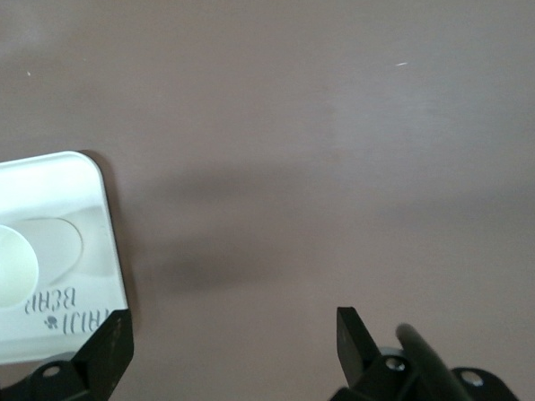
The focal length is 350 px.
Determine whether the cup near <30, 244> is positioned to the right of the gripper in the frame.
No
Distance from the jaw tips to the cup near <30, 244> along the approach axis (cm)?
About 13.2cm
